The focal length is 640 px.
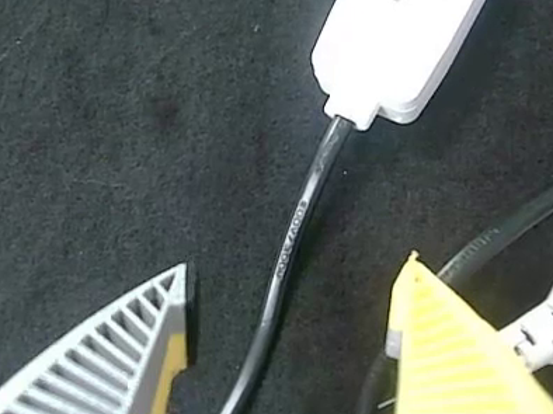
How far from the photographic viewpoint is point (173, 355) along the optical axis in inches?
4.34

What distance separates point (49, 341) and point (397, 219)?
9.5 centimetres

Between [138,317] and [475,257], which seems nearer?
[138,317]

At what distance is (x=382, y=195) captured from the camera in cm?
16.1

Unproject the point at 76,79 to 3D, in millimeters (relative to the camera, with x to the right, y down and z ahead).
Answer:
(-59, -38, 184)

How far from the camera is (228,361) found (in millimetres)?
158

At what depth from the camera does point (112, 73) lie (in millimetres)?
182

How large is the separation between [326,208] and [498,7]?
0.068 metres

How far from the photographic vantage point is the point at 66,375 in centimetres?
9.4

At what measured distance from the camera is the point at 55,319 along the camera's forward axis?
0.168 m

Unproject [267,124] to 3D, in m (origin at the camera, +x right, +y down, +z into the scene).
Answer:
(-0.002, -0.022, 0.170)

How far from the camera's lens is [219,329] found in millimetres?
160

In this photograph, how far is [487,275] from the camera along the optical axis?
153 millimetres

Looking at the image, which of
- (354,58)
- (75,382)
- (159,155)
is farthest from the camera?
(159,155)

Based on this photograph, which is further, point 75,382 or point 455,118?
point 455,118

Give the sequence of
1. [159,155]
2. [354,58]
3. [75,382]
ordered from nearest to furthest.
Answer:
[75,382] < [354,58] < [159,155]

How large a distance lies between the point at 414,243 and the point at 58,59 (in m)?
0.116

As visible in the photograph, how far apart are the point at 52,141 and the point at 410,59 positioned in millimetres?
102

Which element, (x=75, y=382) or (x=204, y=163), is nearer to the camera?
(x=75, y=382)

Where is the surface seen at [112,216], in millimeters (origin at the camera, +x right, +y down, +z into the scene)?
(-45, 3, 172)

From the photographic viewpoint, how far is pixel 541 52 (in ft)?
0.531

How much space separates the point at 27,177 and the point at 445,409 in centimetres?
13.5

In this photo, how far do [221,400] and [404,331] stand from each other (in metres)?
0.066
